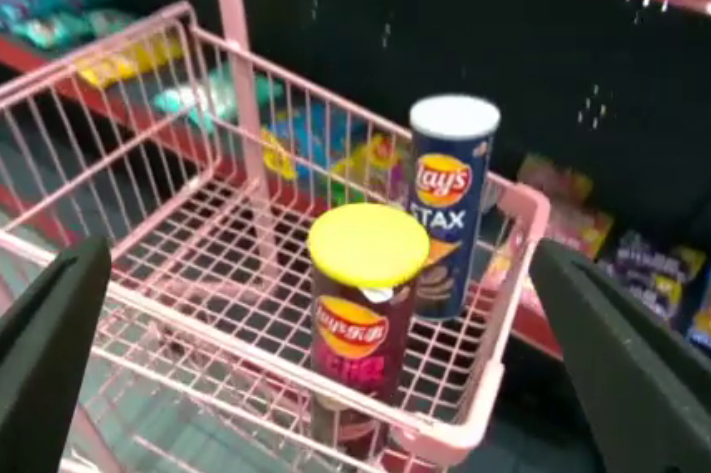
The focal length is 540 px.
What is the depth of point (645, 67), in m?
0.74
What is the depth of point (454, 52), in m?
0.87
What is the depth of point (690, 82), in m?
0.73
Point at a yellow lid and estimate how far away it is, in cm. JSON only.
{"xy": [367, 244], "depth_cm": 31.6}
